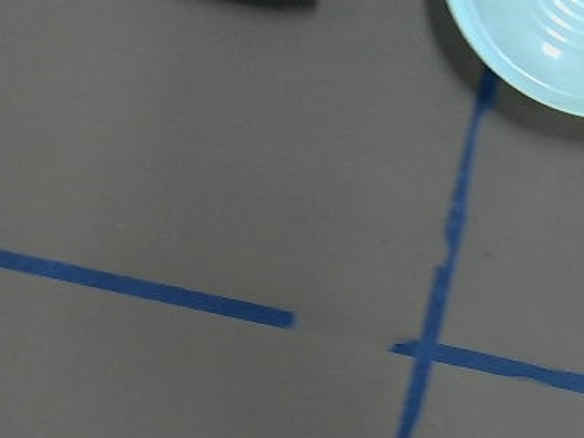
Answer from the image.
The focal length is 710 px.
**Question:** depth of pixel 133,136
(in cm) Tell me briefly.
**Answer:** Around 40.2 centimeters.

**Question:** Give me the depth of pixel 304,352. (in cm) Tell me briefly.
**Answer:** It's roughly 38.1 centimeters from the lens.

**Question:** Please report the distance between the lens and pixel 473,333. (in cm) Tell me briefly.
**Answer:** 36.9 centimeters from the camera.

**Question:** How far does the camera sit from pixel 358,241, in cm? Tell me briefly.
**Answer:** 38.2 centimeters, roughly.

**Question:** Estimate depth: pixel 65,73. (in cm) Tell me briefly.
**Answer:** Estimated at 40.9 centimeters.

